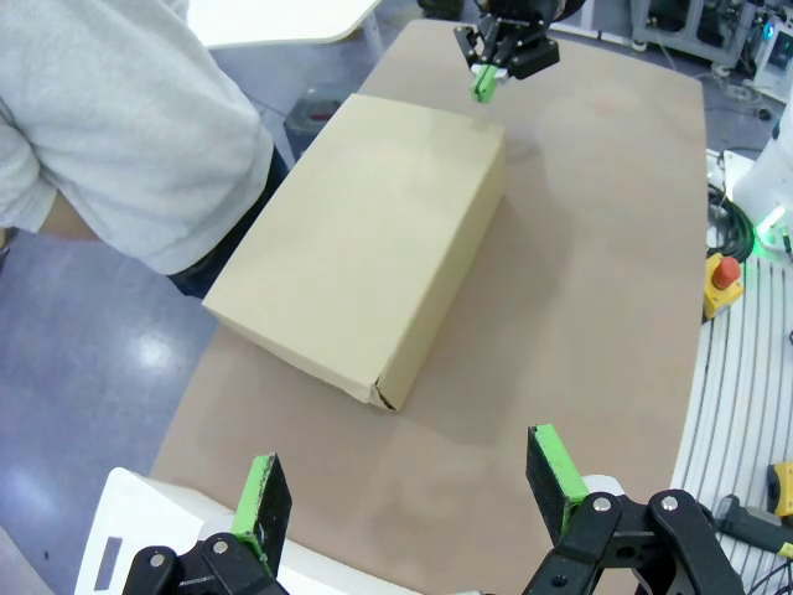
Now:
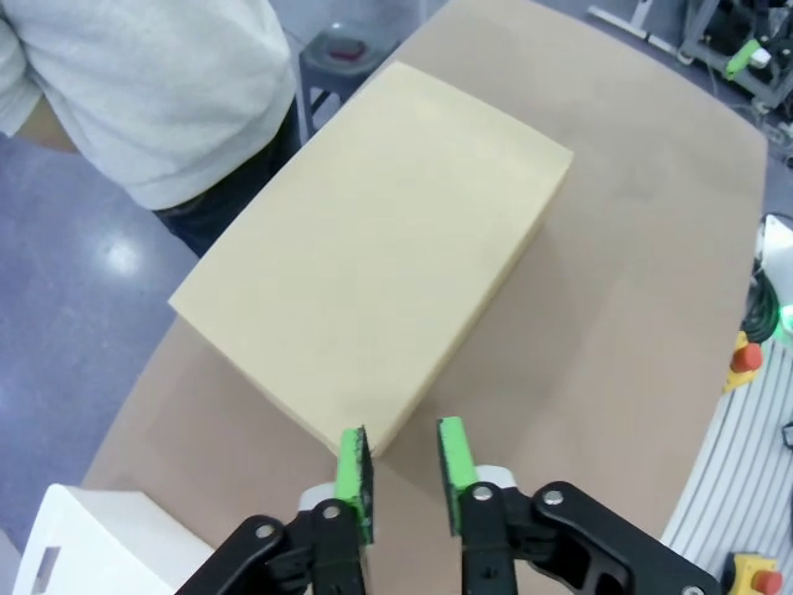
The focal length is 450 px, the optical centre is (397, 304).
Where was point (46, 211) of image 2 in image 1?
[75, 310]
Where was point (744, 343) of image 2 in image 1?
[718, 261]
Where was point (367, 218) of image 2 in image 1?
[347, 210]
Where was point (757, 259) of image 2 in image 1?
[720, 190]
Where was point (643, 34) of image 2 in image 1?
[595, 33]
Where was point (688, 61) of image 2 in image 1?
[642, 47]
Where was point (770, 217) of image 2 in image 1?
[727, 153]
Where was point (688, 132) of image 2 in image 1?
[621, 95]
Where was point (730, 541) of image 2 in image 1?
[766, 454]
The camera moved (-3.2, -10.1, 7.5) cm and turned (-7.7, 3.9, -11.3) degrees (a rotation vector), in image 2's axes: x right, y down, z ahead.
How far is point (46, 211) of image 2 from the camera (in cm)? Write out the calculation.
In image 1: (75, 310)
Lens distortion: too large to triangulate
Estimated depth ≈ 168.4 cm
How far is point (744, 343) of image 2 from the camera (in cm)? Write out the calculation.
In image 1: (718, 261)
Lens distortion: too large to triangulate
Estimated depth ≈ 49.0 cm
